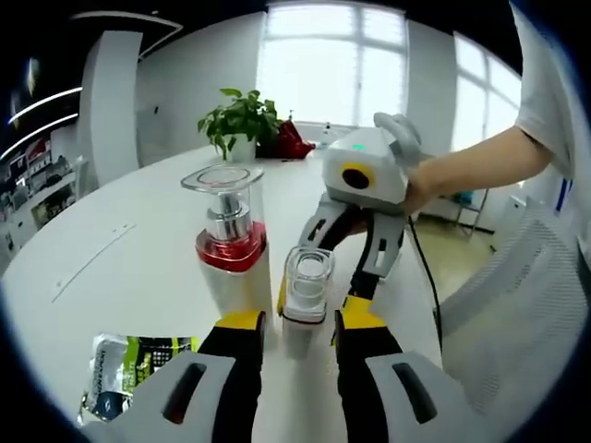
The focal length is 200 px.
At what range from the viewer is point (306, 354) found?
0.511 ft

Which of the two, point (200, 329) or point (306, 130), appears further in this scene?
point (306, 130)

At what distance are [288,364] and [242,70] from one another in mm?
2725

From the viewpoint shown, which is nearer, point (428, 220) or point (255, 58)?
point (255, 58)

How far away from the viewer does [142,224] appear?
33.4cm

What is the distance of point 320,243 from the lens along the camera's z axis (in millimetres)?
184

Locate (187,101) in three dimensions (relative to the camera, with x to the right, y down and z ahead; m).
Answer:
(-1.594, -1.716, 2.068)

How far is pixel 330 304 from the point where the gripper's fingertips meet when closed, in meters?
0.116

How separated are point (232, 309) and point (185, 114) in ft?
10.035

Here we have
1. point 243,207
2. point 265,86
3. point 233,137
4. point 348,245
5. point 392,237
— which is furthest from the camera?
point 265,86

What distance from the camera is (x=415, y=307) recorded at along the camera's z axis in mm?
209

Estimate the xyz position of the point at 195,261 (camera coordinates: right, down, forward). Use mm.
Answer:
(-159, 61, 265)

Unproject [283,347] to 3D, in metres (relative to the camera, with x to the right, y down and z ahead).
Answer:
(-0.017, 0.127, 0.168)

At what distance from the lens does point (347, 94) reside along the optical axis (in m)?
1.847

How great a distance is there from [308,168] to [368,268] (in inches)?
26.23

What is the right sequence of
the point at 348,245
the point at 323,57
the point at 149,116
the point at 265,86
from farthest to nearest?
the point at 149,116, the point at 265,86, the point at 323,57, the point at 348,245

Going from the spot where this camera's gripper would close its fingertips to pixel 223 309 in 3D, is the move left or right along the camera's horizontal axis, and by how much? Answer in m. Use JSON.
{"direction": "left", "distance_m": 0.053}

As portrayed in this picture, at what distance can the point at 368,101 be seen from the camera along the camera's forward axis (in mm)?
1836

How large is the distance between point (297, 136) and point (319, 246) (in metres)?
0.838

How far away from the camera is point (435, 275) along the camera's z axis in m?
1.363

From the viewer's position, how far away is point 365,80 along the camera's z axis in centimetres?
171.8

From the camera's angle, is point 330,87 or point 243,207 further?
point 330,87

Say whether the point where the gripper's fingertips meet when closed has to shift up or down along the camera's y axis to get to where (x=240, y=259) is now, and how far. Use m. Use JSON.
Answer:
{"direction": "up", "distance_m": 0.030}

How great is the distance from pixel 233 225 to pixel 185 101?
3.075 m

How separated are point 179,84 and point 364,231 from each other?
3.229m

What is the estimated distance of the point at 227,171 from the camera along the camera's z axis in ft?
0.332

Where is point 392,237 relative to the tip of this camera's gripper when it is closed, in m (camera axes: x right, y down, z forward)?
(0.085, -0.036, 0.036)
